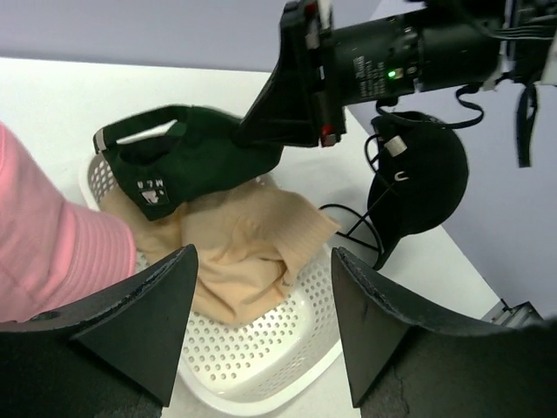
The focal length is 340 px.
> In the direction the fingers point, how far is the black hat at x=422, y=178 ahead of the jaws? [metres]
0.223 metres more.
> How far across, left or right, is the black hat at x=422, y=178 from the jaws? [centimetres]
Probably 18.3 centimetres to the right.
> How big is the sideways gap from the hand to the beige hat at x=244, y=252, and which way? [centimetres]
3.6 centimetres to the left.
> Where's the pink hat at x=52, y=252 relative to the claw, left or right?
Left, that's it.
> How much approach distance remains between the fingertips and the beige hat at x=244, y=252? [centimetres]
14.3 centimetres in the pointing direction.
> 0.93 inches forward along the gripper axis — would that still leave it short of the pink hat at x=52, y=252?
Yes
